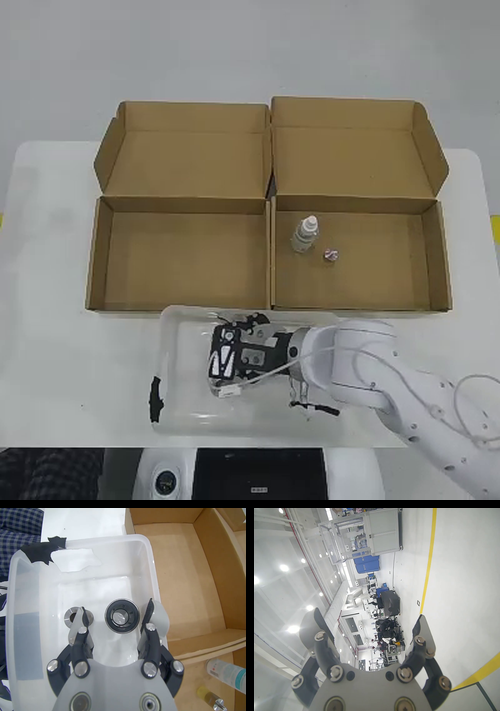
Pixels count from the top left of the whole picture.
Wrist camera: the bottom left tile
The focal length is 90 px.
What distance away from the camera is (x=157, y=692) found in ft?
0.156

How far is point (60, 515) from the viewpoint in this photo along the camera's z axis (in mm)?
242

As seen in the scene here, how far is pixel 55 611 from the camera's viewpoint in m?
0.202

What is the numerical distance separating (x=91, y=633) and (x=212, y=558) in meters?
0.349

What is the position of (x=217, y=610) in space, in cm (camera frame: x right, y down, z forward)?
(24.1, 1.1, 20.6)

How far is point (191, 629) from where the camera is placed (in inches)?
7.85

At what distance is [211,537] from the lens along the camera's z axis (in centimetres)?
20.2

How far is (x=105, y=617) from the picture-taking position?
134mm

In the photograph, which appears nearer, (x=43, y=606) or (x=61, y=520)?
(x=43, y=606)

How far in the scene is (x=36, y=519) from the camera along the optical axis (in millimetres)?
344

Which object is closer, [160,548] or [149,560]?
[149,560]

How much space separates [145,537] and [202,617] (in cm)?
21.7

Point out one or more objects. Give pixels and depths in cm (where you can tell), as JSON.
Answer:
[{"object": "bin", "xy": [151, 571], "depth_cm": 11.8}, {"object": "black ring", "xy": [121, 617]}]

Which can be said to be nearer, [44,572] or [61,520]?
[44,572]

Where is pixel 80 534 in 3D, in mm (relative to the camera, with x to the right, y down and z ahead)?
(-103, -190, 234)

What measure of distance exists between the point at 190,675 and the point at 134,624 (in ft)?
0.635

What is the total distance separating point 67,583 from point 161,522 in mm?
296

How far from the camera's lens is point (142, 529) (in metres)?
0.234
